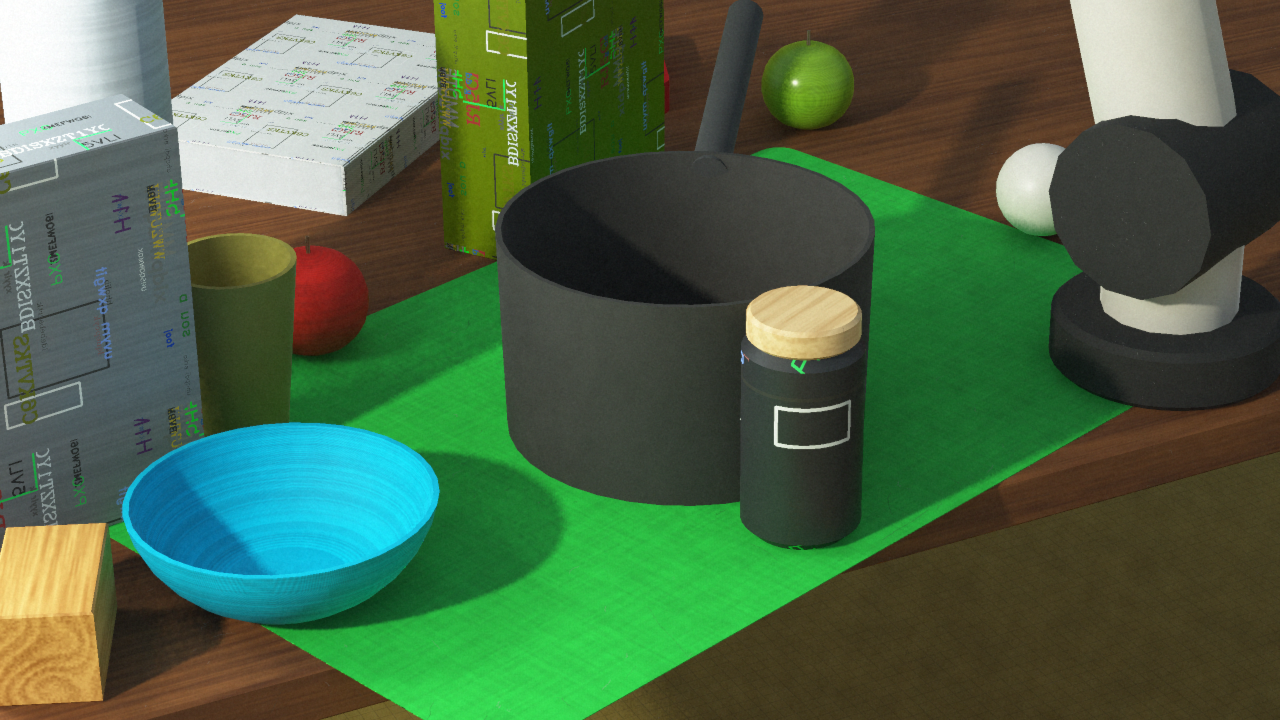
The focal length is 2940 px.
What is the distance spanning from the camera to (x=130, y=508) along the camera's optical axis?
4.652 ft

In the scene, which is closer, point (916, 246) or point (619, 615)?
point (619, 615)

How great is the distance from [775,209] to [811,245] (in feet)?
0.10

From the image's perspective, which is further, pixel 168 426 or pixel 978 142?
pixel 978 142

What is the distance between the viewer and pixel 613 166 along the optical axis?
1.63m

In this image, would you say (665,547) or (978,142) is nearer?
(665,547)

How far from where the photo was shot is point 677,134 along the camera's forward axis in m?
1.96

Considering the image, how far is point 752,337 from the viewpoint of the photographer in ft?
4.70

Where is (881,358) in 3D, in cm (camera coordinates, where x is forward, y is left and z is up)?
(165.9, -13.6, 0.1)

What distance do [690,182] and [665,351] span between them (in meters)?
0.20

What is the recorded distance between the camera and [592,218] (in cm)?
163.4

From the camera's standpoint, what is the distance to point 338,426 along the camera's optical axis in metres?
1.49

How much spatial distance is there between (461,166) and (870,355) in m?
0.28

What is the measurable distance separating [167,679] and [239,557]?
105mm

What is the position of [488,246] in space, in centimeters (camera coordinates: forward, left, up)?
(177.9, 9.2, 6.9)

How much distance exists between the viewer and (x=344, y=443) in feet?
4.87

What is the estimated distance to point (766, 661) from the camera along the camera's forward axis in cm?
254.2
